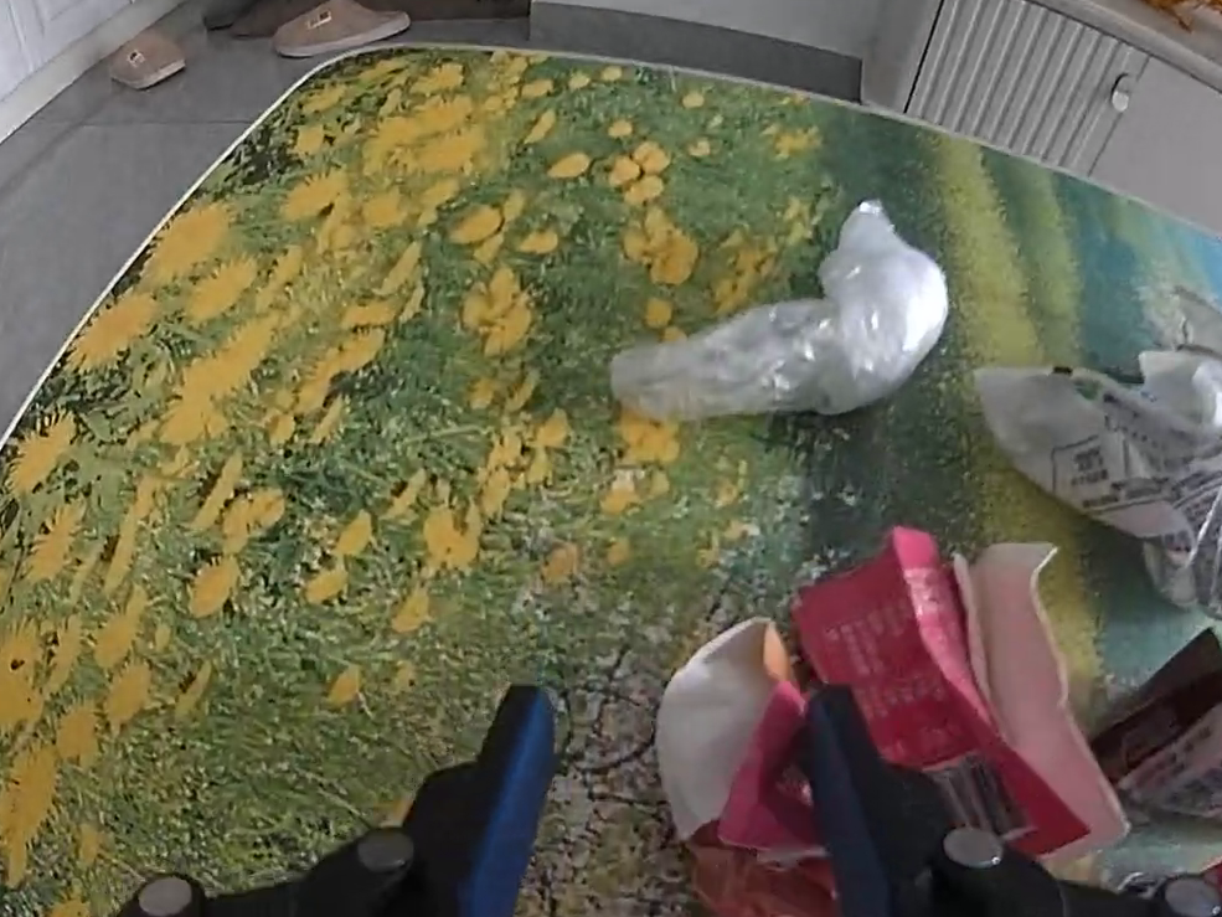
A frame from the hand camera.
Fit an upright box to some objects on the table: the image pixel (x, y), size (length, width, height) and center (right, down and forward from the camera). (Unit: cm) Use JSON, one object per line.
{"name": "crumpled white plastic packaging", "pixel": [883, 307], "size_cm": [9.1, 4.6, 3.3], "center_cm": [4.9, -2.8, 18.3]}

